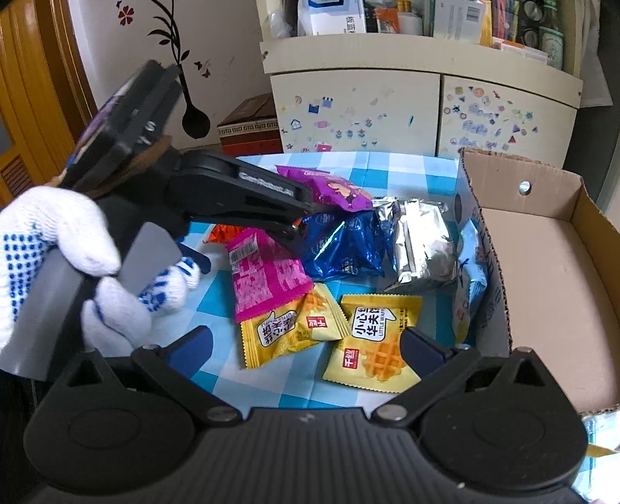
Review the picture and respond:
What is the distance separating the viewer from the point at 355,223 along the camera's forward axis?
253 millimetres

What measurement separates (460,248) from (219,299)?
22.0 centimetres

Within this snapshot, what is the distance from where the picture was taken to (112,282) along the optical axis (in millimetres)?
117

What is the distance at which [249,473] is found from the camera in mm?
38

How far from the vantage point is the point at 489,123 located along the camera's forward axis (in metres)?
0.35

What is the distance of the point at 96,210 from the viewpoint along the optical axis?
0.373 feet

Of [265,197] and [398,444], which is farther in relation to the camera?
[265,197]

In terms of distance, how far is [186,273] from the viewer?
16.4 cm

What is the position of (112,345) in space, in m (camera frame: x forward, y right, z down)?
(0.116, -0.097, 0.042)

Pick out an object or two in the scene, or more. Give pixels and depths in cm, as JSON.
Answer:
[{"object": "blue packet", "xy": [341, 244], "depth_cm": 24.9}, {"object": "white dotted glove", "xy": [70, 248], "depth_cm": 9.9}, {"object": "silver packet", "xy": [421, 237], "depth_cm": 23.5}, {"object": "open cardboard box", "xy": [543, 271], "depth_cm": 22.1}]

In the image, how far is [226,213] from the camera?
17.2 centimetres

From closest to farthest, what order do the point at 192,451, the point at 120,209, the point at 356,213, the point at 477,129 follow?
the point at 192,451 → the point at 120,209 → the point at 356,213 → the point at 477,129

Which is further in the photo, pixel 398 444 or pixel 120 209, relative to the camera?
pixel 120 209

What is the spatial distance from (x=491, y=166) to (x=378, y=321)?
22.3 centimetres

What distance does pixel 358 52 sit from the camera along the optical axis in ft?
1.08

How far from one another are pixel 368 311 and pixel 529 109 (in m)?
0.42

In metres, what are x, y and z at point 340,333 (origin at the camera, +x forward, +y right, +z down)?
(0.207, 0.025, 0.054)

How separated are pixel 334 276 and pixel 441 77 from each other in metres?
0.34
